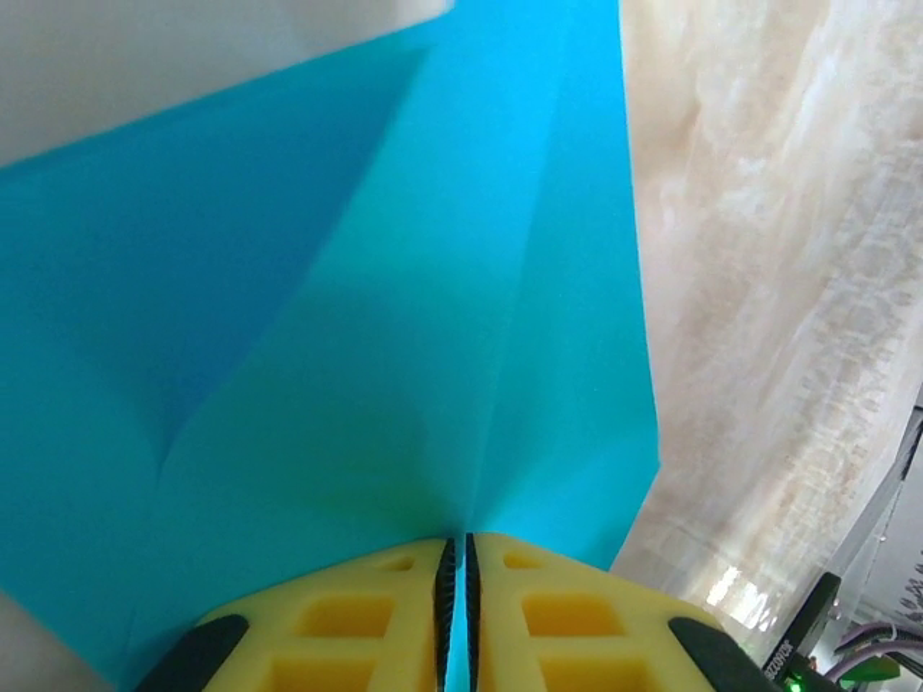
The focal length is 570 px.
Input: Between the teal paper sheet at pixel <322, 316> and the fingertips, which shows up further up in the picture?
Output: The teal paper sheet at pixel <322, 316> is further up in the picture.
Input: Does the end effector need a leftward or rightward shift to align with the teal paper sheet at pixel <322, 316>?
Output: Left for the teal paper sheet at pixel <322, 316>.
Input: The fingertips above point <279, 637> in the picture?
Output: Yes.
